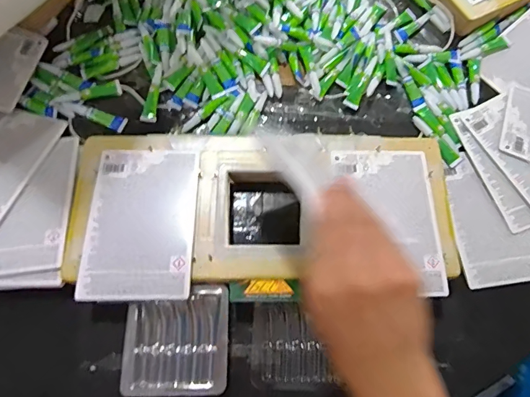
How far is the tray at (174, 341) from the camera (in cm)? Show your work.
Edge pixels: (193, 286), (192, 396)
True size ≈ 11.6 cm
Size in the image = √((193 - 192)² + (396 - 286)²) = 110 px
Focal length ≈ 430 px
Distance from the camera = focal length × true size / size in the image = 430 × 11.6 / 110 = 45.3 cm
